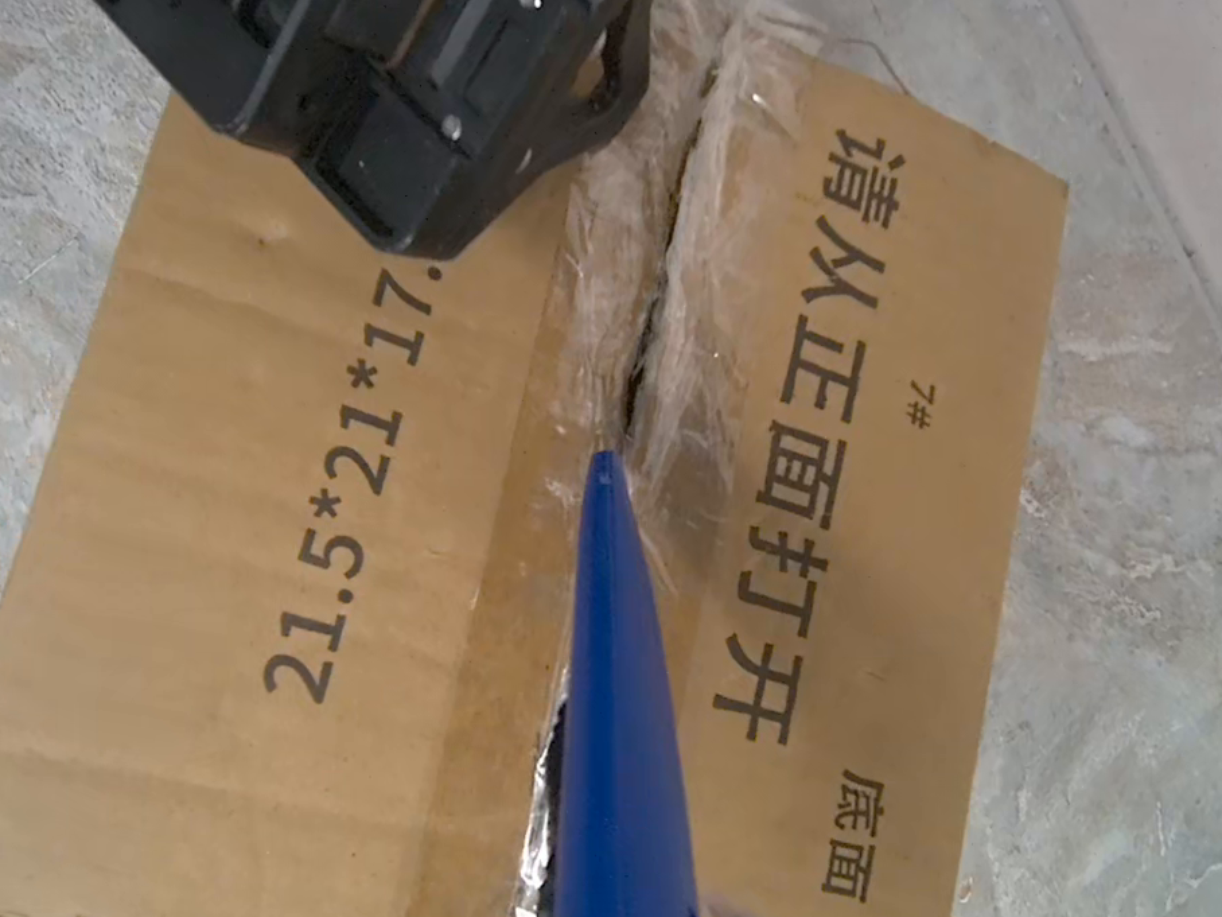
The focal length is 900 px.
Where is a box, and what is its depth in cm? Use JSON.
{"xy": [241, 776], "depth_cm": 17.5}
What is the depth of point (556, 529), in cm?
19.6
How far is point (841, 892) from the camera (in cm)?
21.0
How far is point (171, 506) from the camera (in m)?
0.17
